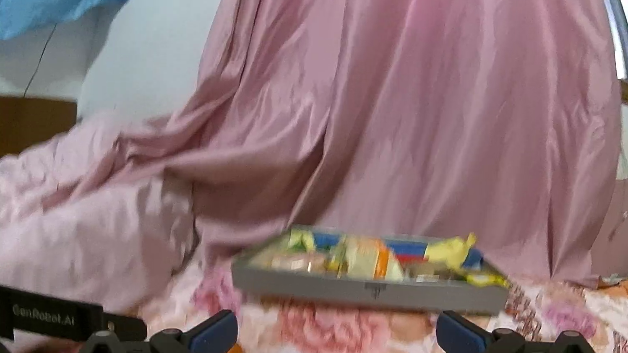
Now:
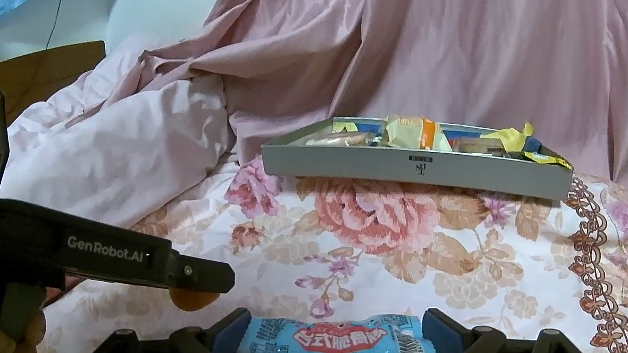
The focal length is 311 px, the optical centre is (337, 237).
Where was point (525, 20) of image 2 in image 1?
[475, 133]
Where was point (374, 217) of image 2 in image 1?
[332, 333]
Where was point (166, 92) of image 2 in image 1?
[141, 191]
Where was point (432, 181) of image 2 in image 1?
[385, 304]
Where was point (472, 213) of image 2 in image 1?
[419, 329]
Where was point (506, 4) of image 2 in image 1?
[458, 118]
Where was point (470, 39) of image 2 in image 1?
[422, 153]
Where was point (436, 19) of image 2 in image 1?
[392, 132]
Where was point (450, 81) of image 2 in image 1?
[401, 194]
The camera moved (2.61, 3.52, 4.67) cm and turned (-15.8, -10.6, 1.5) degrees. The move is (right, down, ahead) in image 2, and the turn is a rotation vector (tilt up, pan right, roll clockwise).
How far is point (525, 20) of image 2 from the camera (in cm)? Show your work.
Match in image 1: (475, 133)
Lens distortion: too large to triangulate
Estimated depth: about 38.5 cm
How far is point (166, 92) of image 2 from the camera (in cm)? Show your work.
Match in image 1: (141, 191)
Lens distortion: too large to triangulate
Estimated depth: about 36.9 cm
